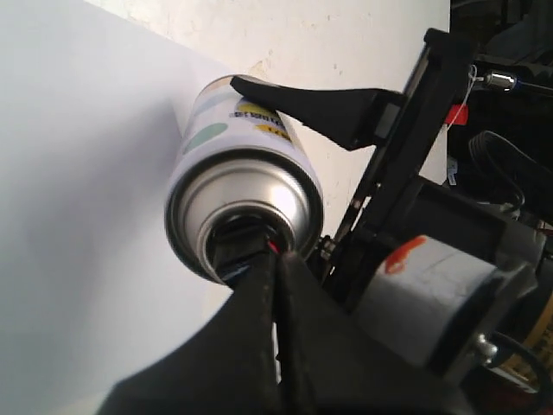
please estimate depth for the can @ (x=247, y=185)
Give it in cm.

14 cm or so.

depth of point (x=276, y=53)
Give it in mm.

Maybe 344 mm.

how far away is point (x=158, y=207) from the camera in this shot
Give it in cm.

Looks like 27 cm.

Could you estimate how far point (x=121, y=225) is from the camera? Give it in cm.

Its depth is about 25 cm.

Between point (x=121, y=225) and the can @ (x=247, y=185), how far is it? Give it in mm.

Looks like 136 mm.

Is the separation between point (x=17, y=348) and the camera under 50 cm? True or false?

True

